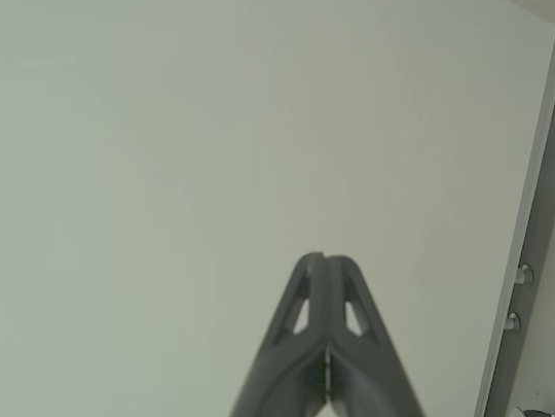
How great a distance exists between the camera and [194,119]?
724mm

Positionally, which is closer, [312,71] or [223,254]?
[312,71]

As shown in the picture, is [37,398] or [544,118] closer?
[544,118]

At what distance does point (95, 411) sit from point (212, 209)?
0.462 m

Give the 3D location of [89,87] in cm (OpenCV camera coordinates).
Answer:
(-24.5, -15.8, 70.1)

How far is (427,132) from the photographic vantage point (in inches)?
29.47

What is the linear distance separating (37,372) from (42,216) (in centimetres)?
30.1

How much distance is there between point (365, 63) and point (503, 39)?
192 mm

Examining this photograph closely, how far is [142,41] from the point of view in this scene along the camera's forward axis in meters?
0.684

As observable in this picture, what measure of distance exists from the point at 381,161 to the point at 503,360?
57.9 centimetres

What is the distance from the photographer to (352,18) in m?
0.685

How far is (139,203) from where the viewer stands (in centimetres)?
76.6

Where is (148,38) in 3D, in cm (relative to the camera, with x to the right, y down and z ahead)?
(-16.3, -21.5, 68.3)

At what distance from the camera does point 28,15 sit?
2.181 ft

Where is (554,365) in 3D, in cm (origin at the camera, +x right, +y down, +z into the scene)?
(49.3, 27.5, 85.0)

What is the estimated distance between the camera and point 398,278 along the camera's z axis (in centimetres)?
84.6

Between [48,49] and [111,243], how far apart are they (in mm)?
275

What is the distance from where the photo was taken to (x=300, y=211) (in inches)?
30.99

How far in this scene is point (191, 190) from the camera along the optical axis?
2.503ft

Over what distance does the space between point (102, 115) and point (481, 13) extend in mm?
525

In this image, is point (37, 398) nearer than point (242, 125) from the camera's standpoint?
No
